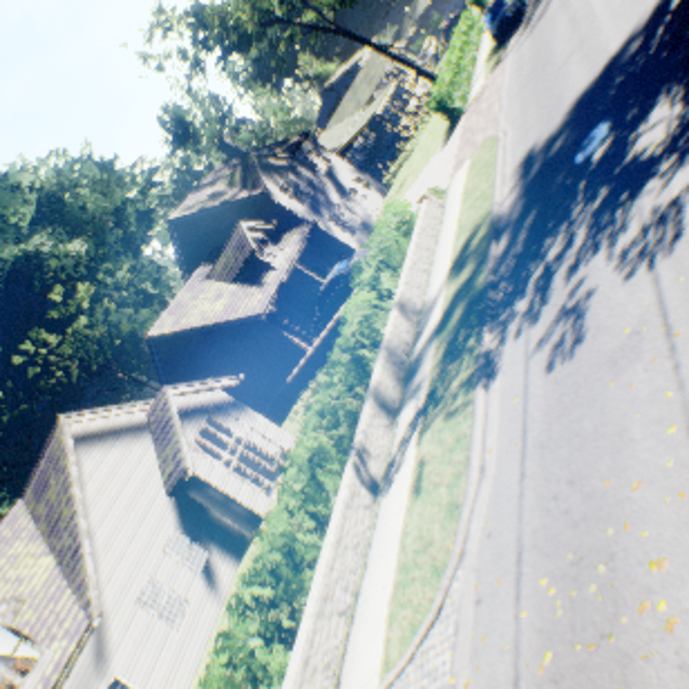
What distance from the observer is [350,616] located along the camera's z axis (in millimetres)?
13124

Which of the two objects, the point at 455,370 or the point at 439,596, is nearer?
the point at 439,596

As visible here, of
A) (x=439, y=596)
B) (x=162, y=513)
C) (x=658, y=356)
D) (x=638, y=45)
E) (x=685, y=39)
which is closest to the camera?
(x=658, y=356)

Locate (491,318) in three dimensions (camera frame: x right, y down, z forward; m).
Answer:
(2.91, -0.61, 15.65)

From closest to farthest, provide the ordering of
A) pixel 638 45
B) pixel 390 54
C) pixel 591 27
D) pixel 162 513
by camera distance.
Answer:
1. pixel 638 45
2. pixel 591 27
3. pixel 162 513
4. pixel 390 54

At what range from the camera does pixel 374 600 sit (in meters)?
12.6

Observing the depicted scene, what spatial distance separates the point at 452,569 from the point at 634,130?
353 inches

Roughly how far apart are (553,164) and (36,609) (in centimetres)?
1925

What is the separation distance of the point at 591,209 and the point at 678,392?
20.5 feet

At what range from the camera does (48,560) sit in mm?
23120

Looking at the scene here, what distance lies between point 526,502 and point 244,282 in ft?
95.1

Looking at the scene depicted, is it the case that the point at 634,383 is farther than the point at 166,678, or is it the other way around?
the point at 166,678

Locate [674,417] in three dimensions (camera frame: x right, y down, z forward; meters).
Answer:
(3.43, 0.72, 8.48)

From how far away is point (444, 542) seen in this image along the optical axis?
11.5m

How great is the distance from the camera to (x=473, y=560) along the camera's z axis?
10577mm

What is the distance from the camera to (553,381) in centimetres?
1153

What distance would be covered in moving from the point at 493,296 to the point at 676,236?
19.4 ft

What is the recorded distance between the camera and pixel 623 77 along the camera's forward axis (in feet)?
55.3

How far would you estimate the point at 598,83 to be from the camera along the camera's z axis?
18319 millimetres

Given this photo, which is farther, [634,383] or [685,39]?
[685,39]

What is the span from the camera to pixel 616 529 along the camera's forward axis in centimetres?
829

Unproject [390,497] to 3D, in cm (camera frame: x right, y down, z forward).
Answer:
(76, 294, 1470)

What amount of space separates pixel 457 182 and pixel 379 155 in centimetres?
3620
